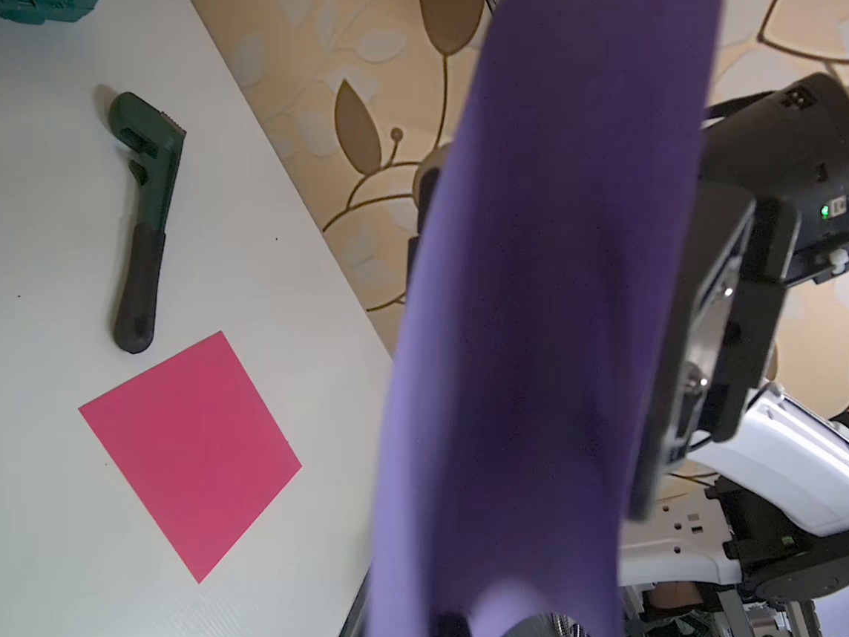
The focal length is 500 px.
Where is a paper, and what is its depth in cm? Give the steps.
Position in the image: (186, 430)
Opposite edges: (149, 370), (252, 522)
Span in pixels = sqrt((252 - 149)**2 + (522 - 370)**2) = 184 px
Real span ~ 14.4 cm
Depth = focal length * real span / span in pixels = 500 * 14.4 / 184 = 39.1 cm
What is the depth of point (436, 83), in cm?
63.0
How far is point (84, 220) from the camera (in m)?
0.381
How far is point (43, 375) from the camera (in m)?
0.322
